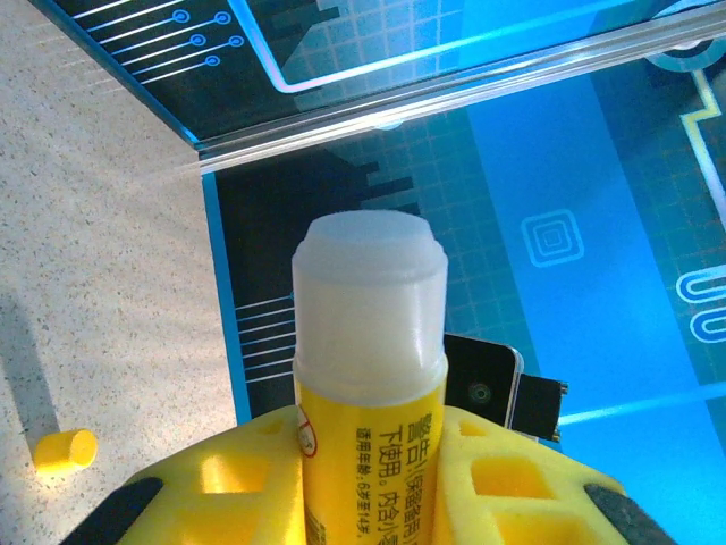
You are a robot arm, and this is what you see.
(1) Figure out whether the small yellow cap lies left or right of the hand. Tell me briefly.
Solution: Should be left.
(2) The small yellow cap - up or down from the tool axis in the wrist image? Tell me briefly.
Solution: Direction: down.
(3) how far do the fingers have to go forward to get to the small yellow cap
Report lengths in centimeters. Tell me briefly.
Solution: Roughly 12.4 cm ahead of the tips.
